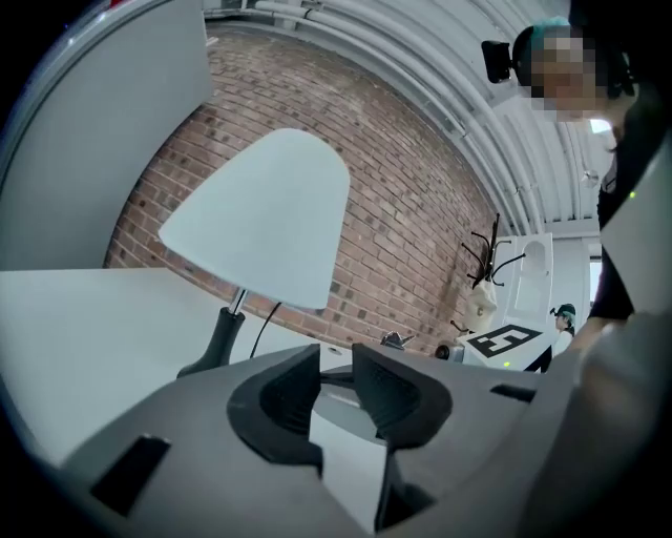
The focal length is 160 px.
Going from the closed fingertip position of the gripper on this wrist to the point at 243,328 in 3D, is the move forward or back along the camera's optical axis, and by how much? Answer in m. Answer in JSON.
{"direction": "forward", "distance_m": 0.314}

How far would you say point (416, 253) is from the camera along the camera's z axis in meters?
0.832

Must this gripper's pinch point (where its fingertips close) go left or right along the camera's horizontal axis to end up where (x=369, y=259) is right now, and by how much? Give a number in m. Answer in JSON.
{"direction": "right", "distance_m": 0.139}

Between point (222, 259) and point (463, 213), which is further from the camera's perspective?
point (463, 213)

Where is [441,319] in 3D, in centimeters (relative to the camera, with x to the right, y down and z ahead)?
(70.2, 35.6, 93.5)

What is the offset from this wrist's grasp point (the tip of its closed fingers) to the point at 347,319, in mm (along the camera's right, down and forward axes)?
(35, 184, 587)

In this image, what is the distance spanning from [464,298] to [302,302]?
54.24 inches

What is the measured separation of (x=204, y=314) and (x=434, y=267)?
3.641ft

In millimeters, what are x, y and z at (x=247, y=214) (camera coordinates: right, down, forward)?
(-68, -40, 107)

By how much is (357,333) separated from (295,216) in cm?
70.1

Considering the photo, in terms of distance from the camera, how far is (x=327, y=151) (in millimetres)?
150

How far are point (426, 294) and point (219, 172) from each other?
1.022 m

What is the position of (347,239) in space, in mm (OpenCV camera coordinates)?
(42, -124, 688)

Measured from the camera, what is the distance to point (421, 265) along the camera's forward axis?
84.8 centimetres

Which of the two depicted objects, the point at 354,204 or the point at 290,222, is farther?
the point at 354,204

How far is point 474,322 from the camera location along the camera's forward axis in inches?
25.33

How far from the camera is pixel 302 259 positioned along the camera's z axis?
0.444 feet

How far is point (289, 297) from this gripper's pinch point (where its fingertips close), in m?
0.056

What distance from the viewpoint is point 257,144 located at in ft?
0.428

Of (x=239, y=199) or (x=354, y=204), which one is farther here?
(x=354, y=204)

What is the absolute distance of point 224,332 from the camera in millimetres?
172

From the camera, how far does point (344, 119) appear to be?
26.61 inches

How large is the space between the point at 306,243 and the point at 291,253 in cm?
1.8

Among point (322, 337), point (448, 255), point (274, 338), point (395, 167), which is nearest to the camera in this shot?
point (274, 338)

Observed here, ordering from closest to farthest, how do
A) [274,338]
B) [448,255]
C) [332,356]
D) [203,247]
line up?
[203,247] < [274,338] < [332,356] < [448,255]

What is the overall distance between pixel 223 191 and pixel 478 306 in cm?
100.1

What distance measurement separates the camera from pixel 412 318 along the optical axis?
2.739ft
